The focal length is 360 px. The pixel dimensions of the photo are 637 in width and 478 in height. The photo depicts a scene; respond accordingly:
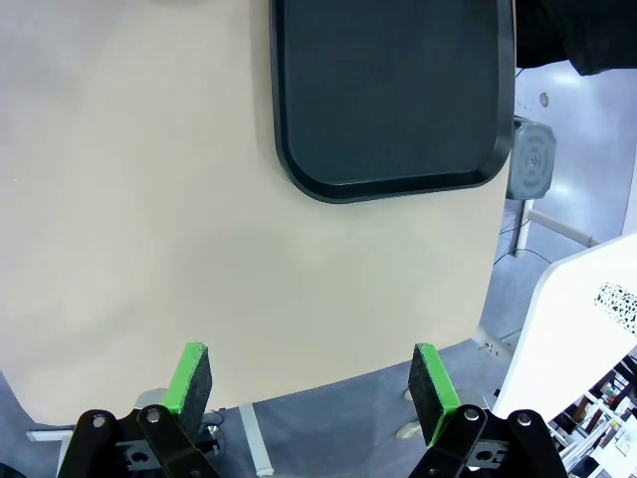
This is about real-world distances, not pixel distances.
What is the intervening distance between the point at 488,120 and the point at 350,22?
187mm

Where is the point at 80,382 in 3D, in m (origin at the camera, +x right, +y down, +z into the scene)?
(-0.249, 0.141, 0.297)

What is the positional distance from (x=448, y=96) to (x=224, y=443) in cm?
173.6

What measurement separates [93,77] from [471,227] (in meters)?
0.411

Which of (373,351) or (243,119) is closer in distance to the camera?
(243,119)

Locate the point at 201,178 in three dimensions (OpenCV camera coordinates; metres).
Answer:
(-0.094, -0.055, 0.275)

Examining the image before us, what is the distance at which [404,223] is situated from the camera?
362mm

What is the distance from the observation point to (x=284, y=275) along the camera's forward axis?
1.098 feet

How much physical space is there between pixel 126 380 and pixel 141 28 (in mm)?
326

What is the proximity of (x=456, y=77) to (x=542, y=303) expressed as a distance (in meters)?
0.433

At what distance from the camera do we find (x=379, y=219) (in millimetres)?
349

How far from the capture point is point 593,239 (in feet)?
4.218

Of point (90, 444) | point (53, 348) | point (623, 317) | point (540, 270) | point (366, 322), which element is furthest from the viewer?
point (540, 270)

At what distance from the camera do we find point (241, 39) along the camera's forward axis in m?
0.242

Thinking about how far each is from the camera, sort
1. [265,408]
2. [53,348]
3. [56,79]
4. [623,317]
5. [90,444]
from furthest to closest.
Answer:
[265,408] > [623,317] > [53,348] > [56,79] > [90,444]

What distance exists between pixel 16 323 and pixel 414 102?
43.7cm

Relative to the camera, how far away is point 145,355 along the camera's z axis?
1.029ft

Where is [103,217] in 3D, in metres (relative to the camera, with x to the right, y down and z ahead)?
(-0.175, -0.024, 0.255)

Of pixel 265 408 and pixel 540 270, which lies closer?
pixel 265 408

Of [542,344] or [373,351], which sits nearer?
[373,351]

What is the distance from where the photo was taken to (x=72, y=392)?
298 mm

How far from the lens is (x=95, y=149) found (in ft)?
0.765

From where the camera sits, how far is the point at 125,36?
0.685 feet
